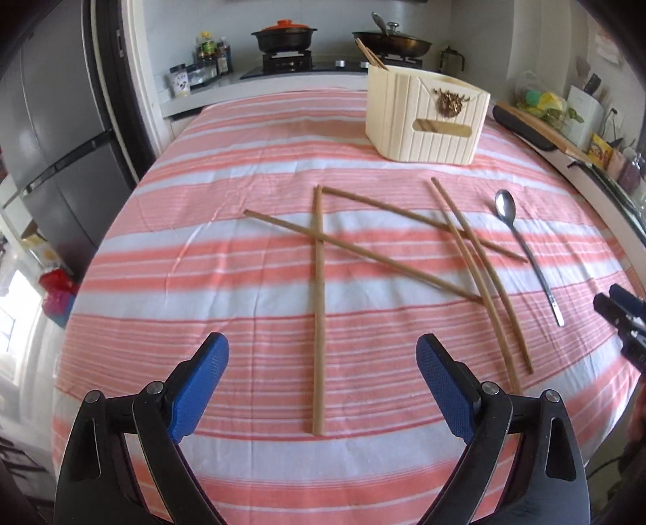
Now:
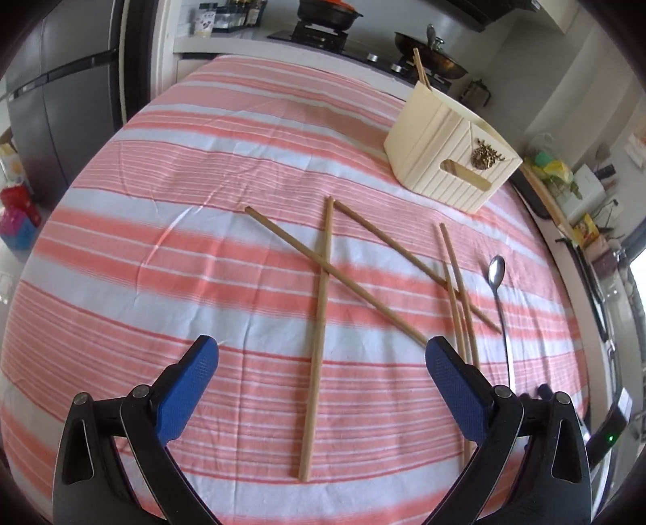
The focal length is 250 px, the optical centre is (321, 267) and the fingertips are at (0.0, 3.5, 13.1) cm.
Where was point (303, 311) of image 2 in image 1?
[304, 277]
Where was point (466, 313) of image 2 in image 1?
[478, 249]
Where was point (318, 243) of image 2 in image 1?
[312, 222]
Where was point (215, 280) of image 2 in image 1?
[227, 271]
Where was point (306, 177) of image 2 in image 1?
[296, 177]
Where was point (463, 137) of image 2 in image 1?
[420, 94]
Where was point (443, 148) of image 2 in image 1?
[406, 110]
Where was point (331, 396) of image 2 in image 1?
[340, 346]
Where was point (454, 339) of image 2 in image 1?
[470, 277]
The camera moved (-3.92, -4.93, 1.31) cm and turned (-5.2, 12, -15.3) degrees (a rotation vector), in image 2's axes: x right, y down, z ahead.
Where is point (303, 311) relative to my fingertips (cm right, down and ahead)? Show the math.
Match in image 1: (304, 277)
Lens distortion: small
With the camera's turn undone = (304, 277) rotated by (5.2, -12, 15.3) degrees = (251, 242)
Shift in y = 242 - 311 = -69 px
Pixels from centre = 242 - 267 = -25 px
Depth = (focal length * move down - pixels from centre * move ahead) / shift = (250 * (-4.93) - (-25) * 1.31) / (-69) = (-1232.5 - (-32.75)) / (-69) = -1199.75 / (-69) = 17.4 cm
Right of the camera = (x - centre x) * depth / focal length = (303 - 321) * 17.4 / 250 = -1.3 cm
Down from the camera = (y - centre y) * depth / focal length = (311 - 267) * 17.4 / 250 = 3.1 cm
Offset = (right, down, depth) - fingertips = (-1.3, 3.1, 17.4) - (0.0, 3.5, 13.1) = (-1.3, -0.4, 4.3) cm
Would the fingertips close on that exact spot? no
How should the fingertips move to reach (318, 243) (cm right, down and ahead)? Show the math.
Match in image 1: (312, 222)
Lens distortion: small
With the camera's turn undone = (312, 222) rotated by (5.2, -12, 15.3) degrees = (274, 189)
Shift in y = 189 - 243 = -54 px
Pixels from centre = 189 - 267 = -78 px
Depth = (focal length * move down - pixels from centre * move ahead) / shift = (250 * (-4.93) - (-78) * 1.31) / (-54) = (-1232.5 - (-102.18)) / (-54) = -1130.32 / (-54) = 20.9 cm
Right of the camera = (x - centre x) * depth / focal length = (318 - 321) * 20.9 / 250 = -0.3 cm
Down from the camera = (y - centre y) * depth / focal length = (243 - 267) * 20.9 / 250 = -2.0 cm
Offset = (right, down, depth) - fingertips = (-0.3, -2.0, 20.9) - (0.0, 3.5, 13.1) = (-0.3, -5.5, 7.8) cm
Would the fingertips close on that exact spot? no
